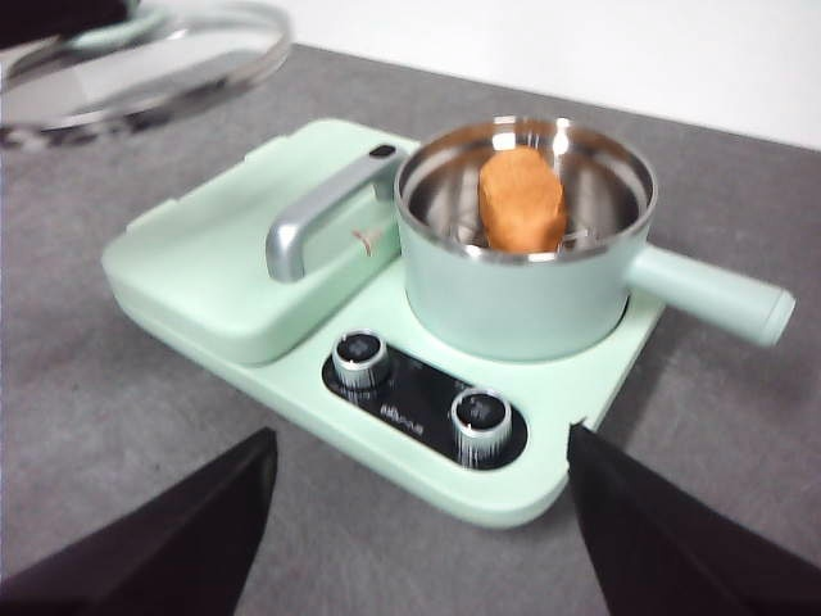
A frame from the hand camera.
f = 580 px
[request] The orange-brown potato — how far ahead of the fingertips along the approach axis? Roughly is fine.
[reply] 10 in
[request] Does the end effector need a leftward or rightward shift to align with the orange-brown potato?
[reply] Right
